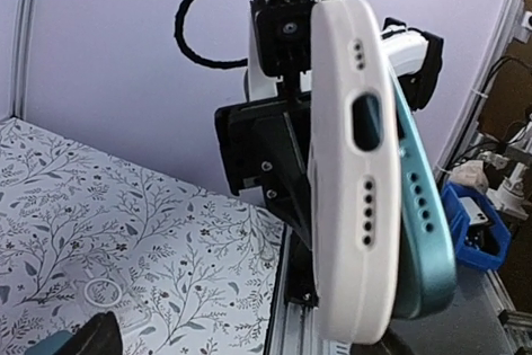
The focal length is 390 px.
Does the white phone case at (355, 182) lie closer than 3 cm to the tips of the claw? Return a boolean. false
